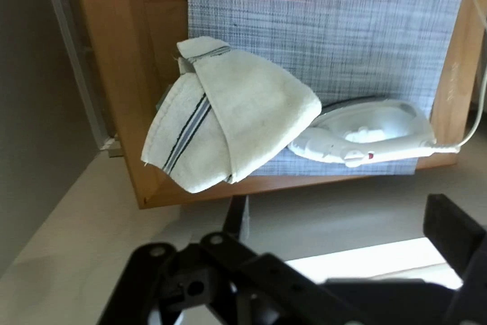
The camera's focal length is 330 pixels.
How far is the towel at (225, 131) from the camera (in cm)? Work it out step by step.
Actual size ≈ 19.2 cm
Edge pixels: (201, 190), (258, 56)
Apparent size = √((258 − 201)² + (190 − 56)²) = 146 px
Distance = focal length × actual size ÷ apparent size = 330 × 19.2 ÷ 146 = 43.4 cm
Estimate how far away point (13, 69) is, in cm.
72.4
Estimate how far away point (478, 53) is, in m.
0.60
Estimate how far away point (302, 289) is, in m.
0.08
